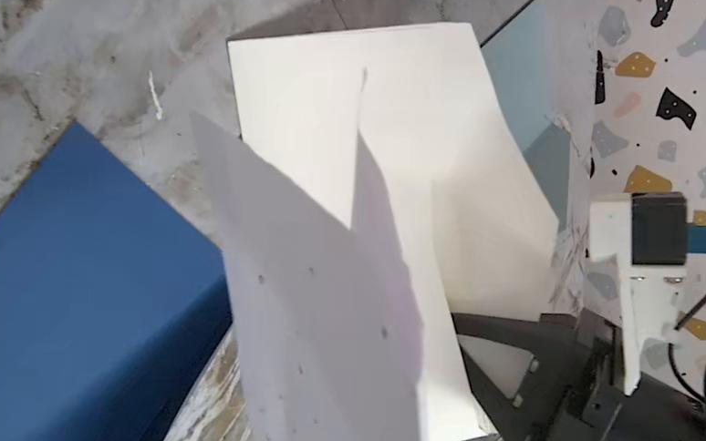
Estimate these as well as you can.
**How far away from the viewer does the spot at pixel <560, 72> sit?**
Estimated at 52.7 centimeters.

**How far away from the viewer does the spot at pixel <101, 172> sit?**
Estimated at 24.9 centimeters.

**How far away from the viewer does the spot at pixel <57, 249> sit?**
Estimated at 24.0 centimeters.

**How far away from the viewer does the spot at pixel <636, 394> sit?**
Estimated at 29.0 centimeters.

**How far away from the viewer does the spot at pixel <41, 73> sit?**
Estimated at 22.9 centimeters.

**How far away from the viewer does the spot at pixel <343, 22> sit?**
Estimated at 32.8 centimeters.

